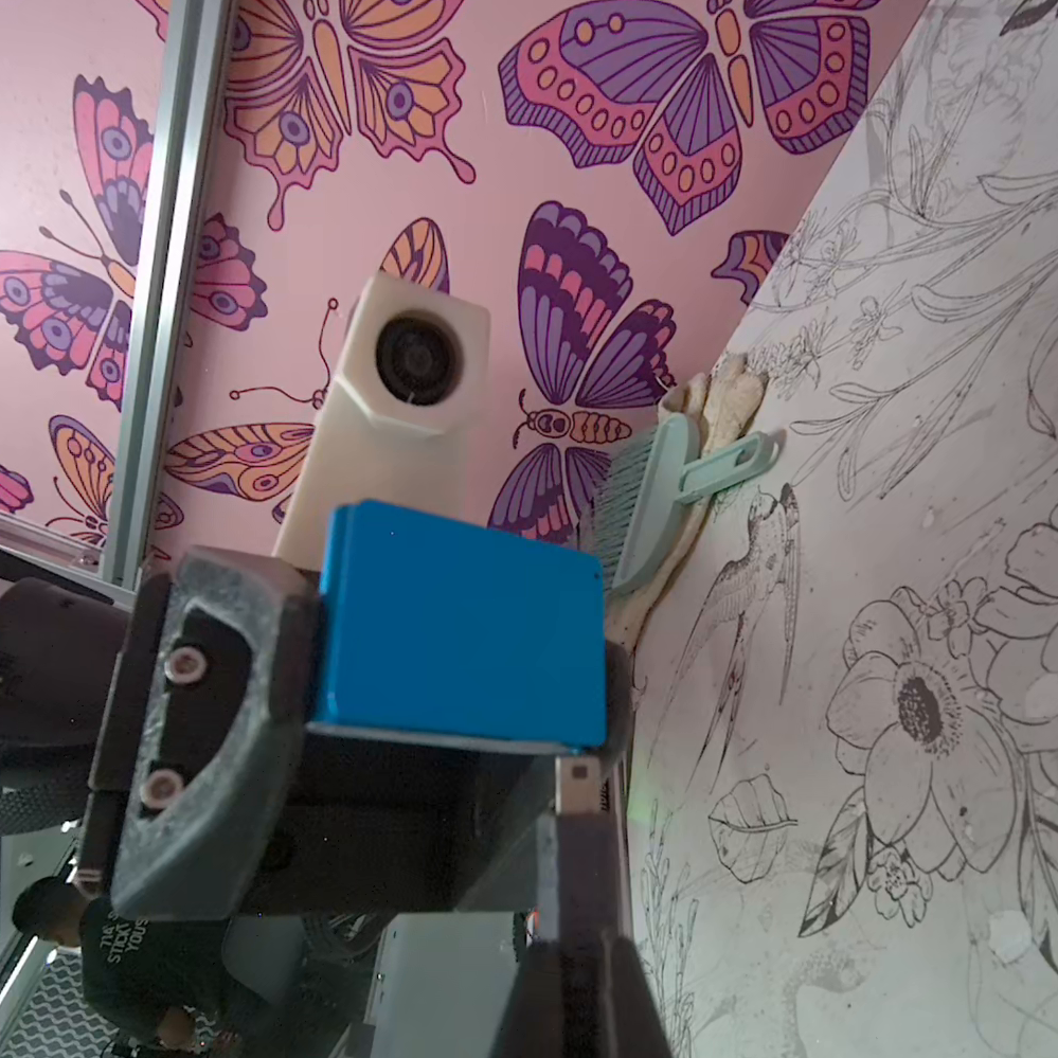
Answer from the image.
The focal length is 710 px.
The object referred to as the teal charger at column 463, row 645 is roughly 4 cm long.
The teal charger at column 463, row 645 is roughly 3 cm across.
The teal charger at column 463, row 645 has a depth from the camera of 9 cm.
